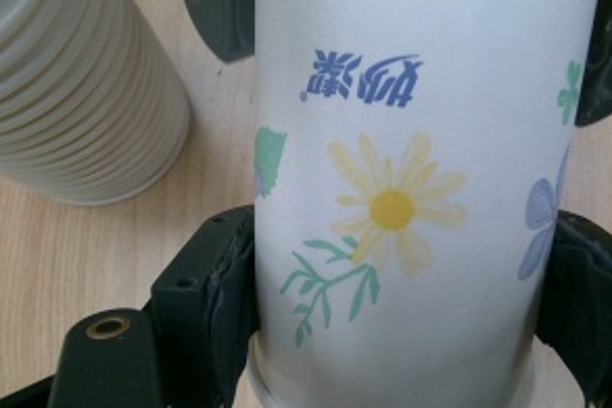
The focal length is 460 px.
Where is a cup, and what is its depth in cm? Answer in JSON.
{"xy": [418, 74], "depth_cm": 5.4}
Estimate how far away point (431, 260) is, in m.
0.061
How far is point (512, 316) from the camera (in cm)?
7.0
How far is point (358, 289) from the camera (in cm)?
6.4
